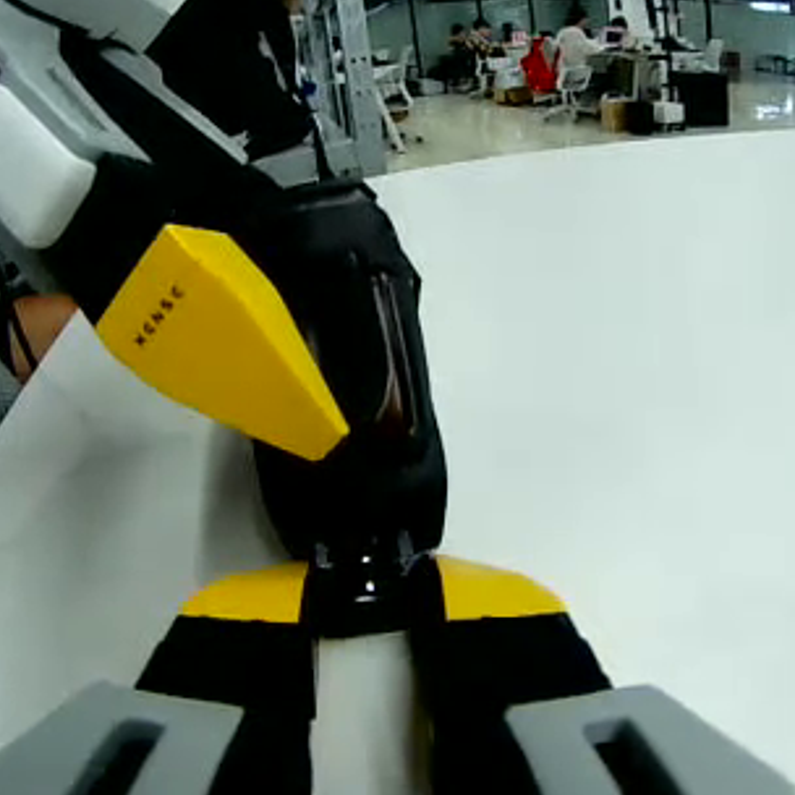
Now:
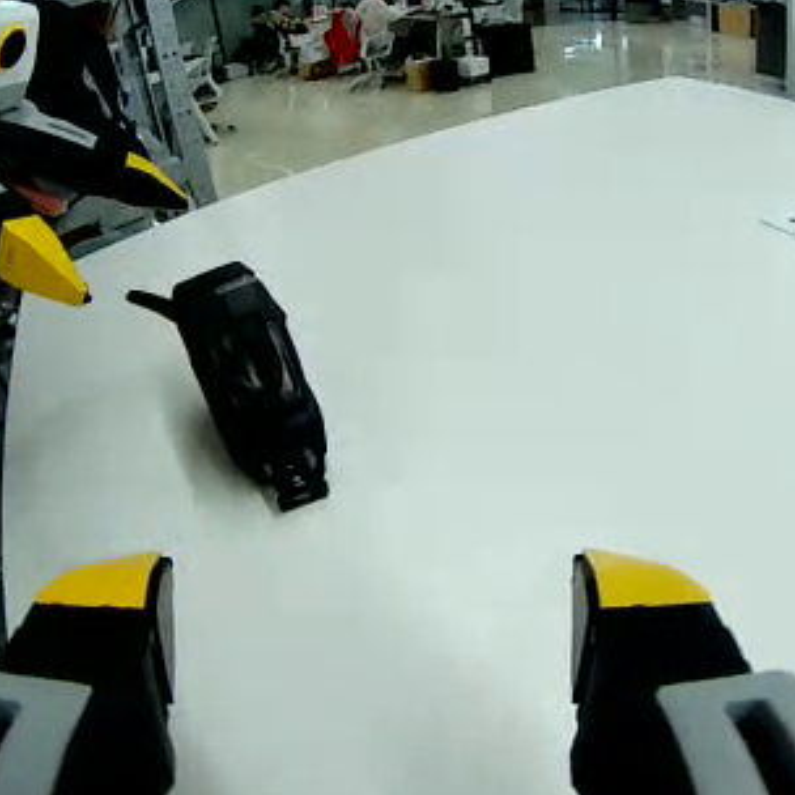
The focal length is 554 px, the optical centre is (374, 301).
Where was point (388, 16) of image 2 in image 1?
[587, 50]
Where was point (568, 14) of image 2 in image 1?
[763, 74]
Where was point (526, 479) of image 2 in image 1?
[783, 659]
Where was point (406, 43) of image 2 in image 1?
[603, 79]
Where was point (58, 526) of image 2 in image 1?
[9, 530]
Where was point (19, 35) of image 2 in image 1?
moved
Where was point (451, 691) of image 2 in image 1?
out of view
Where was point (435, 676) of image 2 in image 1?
out of view
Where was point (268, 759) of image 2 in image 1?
out of view
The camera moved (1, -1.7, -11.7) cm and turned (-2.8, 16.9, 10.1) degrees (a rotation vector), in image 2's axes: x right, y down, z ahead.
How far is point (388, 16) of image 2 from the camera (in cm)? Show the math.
In image 1: (587, 50)
Lens distortion: too large to triangulate
Estimated depth ≈ 481.9 cm
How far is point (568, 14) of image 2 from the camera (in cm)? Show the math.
In image 1: (763, 74)
Lens distortion: too large to triangulate
Estimated depth ≈ 553.2 cm
